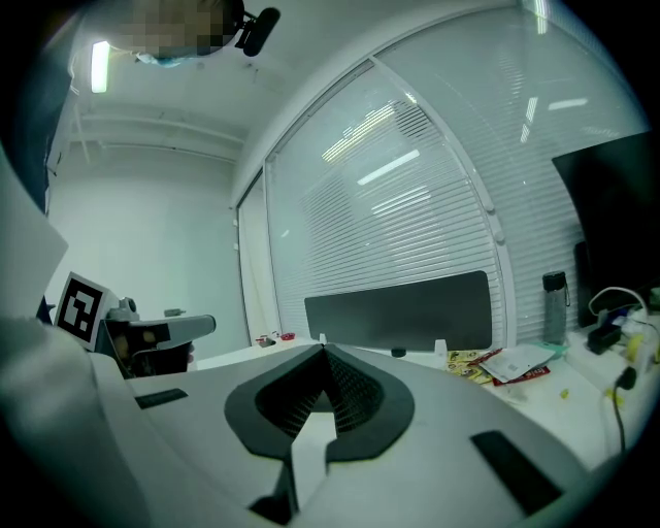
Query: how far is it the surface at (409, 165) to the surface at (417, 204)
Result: roughly 16.6 cm
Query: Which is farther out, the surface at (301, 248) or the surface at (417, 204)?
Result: The surface at (301, 248) is deeper.
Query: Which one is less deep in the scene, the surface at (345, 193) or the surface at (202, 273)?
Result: The surface at (345, 193) is nearer.
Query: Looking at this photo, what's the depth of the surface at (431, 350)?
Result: Its depth is about 41.9 cm.
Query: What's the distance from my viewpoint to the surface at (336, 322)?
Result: Estimated at 69.3 cm.
